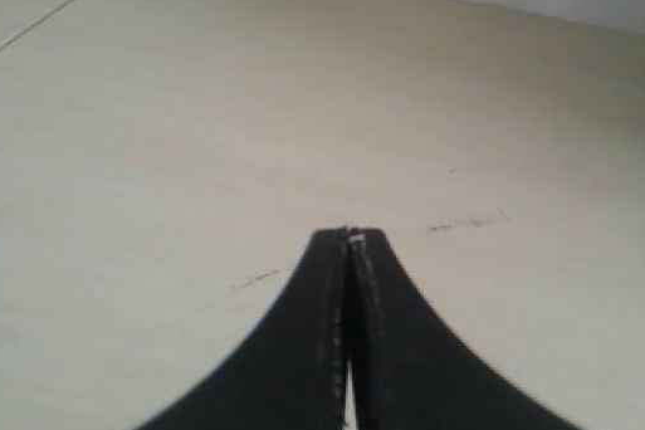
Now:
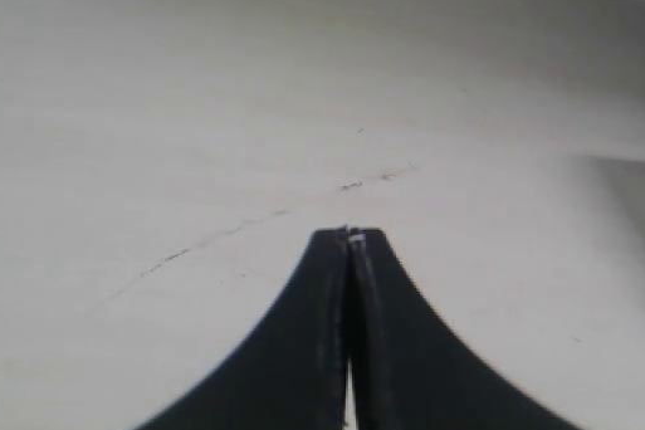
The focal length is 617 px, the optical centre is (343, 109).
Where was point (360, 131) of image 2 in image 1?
[451, 171]
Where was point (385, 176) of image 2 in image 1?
[474, 222]
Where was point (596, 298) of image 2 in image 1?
out of view
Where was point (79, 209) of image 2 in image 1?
[177, 217]
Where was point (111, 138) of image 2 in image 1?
[210, 151]
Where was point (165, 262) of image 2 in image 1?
[253, 281]
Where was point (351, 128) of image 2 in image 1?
[442, 168]
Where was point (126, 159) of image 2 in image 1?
[223, 172]
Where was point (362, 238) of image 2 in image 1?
on the gripper
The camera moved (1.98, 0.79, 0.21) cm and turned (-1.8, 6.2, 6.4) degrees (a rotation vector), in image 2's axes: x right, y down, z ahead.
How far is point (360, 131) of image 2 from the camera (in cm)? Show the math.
Same point in image 1: (451, 171)
Lens distortion: small
With the camera's turn undone = (451, 171) rotated by (1.8, -6.2, -6.4) degrees = (388, 142)
Shift in x = 388 − 360 = 28 px
Pixels from centre = 388 − 343 = 45 px
Depth = (focal length × move right − pixels from centre × move ahead) ÷ shift = (617 × 1.98 − 45 × 0.21) ÷ 28 = (1221.66 − 9.45) ÷ 28 = 1212.21 ÷ 28 = 43.3 cm
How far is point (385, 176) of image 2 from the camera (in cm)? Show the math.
Same point in image 1: (474, 222)
Lens distortion: small
With the camera's turn undone = (474, 222) rotated by (1.8, -6.2, -6.4) degrees = (416, 189)
Shift in x = 416 − 385 = 31 px
Pixels from centre = 416 − 343 = 73 px
Depth = (focal length × move right − pixels from centre × move ahead) ÷ shift = (617 × 1.98 − 73 × 0.21) ÷ 31 = (1221.66 − 15.33) ÷ 31 = 1206.33 ÷ 31 = 38.9 cm
